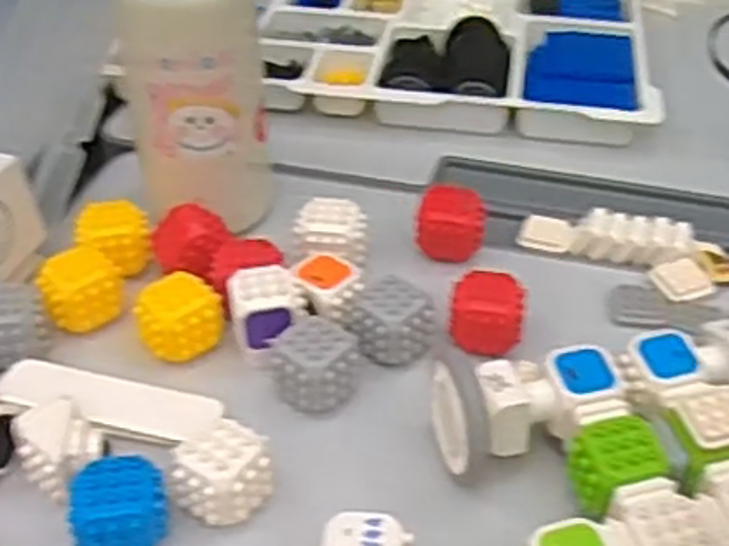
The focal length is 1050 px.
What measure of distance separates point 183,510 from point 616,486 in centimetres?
17.9

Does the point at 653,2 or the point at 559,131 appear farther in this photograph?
the point at 653,2

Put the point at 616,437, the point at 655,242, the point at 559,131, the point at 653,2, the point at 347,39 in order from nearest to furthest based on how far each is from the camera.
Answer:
the point at 616,437, the point at 655,242, the point at 559,131, the point at 347,39, the point at 653,2

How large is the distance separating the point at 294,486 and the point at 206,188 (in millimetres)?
197

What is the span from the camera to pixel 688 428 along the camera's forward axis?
1.406ft

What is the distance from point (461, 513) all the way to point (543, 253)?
0.194m

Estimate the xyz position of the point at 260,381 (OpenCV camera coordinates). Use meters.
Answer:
(-0.050, 0.052, 0.510)

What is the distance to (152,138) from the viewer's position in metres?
0.564

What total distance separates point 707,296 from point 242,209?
26.1cm

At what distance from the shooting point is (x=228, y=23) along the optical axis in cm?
53.0

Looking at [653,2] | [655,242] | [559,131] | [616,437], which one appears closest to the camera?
[616,437]

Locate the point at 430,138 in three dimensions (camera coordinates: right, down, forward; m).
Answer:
(0.045, -0.091, 0.707)

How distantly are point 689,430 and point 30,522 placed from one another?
0.276 m

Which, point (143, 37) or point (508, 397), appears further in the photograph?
point (143, 37)

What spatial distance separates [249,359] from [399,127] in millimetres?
249

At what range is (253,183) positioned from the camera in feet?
1.972

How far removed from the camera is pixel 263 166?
60.1 centimetres

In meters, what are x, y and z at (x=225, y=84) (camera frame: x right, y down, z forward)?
(-0.071, -0.096, 0.537)

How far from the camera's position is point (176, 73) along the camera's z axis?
0.533m

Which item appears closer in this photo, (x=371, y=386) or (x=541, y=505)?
(x=541, y=505)

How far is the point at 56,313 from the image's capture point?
1.728 feet

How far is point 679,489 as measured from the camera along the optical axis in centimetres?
42.1

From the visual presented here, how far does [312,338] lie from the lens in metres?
0.490
